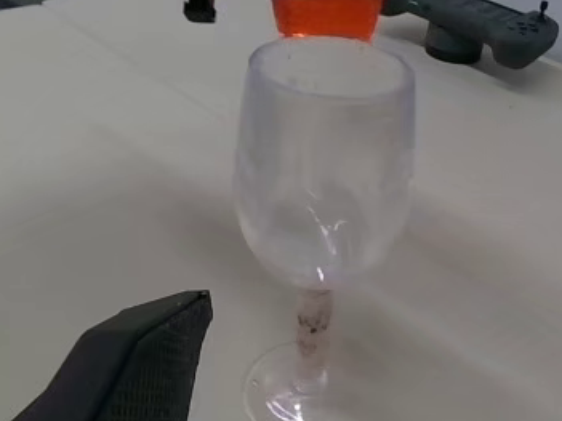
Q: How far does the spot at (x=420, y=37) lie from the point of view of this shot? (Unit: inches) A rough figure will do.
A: It's roughly 29 inches from the lens.
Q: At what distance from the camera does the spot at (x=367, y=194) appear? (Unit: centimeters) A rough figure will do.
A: 22 centimeters or so.
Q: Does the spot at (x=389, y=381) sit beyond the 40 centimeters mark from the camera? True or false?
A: False.
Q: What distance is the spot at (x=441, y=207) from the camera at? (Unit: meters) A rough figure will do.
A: That's 0.45 meters.
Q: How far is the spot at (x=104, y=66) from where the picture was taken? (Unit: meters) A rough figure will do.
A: Approximately 0.62 meters.
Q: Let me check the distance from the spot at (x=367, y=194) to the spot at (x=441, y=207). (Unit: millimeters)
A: Estimated: 242 millimeters.
